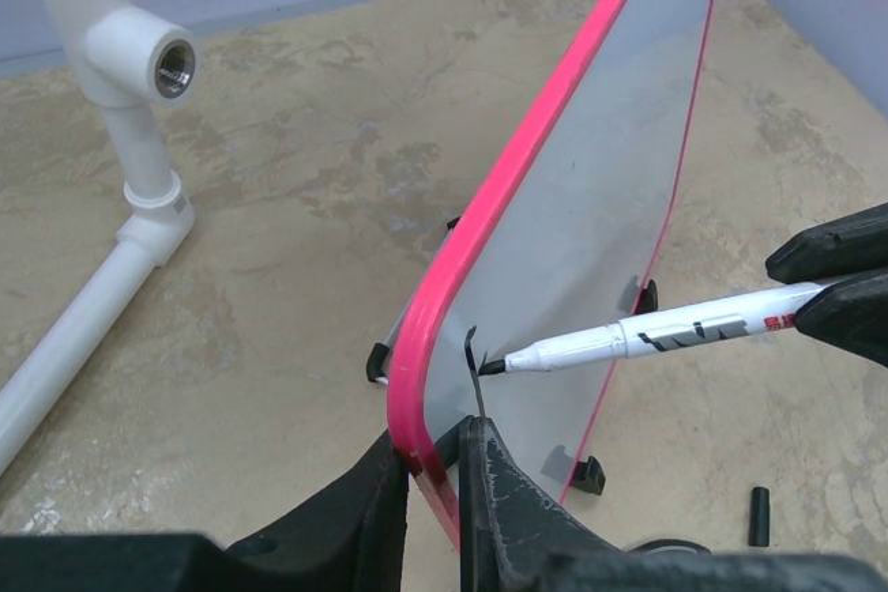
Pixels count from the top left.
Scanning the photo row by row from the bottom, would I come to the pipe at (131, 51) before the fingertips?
No
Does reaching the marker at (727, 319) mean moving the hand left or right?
Right
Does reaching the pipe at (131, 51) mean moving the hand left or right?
Left
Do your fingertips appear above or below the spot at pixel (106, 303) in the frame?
Below
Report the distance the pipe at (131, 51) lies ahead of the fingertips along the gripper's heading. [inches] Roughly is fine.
About 7 in
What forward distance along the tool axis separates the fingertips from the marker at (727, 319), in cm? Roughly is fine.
About 1 cm
